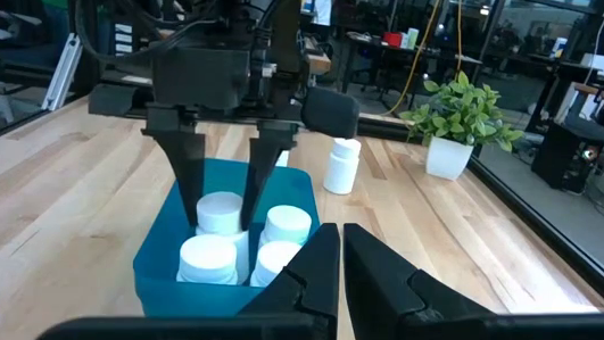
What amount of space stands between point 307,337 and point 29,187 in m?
0.459

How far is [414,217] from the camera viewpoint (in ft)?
1.553

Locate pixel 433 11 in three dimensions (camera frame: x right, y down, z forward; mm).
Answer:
(1296, -1550, 3623)

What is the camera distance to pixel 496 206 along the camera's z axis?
1.775ft

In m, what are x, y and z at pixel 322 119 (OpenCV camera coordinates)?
(0.015, -0.035, 0.263)

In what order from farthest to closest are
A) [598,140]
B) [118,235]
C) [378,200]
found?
[598,140]
[378,200]
[118,235]

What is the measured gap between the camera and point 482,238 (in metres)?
0.451

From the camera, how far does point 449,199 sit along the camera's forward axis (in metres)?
0.537

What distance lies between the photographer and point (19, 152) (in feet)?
1.488

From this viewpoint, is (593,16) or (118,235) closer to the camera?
(118,235)

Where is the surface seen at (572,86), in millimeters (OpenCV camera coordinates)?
(2547, -781, 3397)

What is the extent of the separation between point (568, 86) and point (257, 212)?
4.080 meters

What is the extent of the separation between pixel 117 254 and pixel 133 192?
10.8 cm

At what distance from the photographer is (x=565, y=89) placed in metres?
3.449

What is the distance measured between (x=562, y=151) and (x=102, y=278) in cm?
364.3

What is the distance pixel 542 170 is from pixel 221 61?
3.764 meters

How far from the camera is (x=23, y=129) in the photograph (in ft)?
1.684

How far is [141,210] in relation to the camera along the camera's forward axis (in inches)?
15.32

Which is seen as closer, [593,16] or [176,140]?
[176,140]

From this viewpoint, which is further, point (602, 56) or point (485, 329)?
point (602, 56)

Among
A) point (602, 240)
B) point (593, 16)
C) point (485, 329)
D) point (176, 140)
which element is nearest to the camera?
point (485, 329)

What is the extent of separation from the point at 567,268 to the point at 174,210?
43.5 centimetres

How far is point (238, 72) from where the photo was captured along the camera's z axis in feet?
0.699
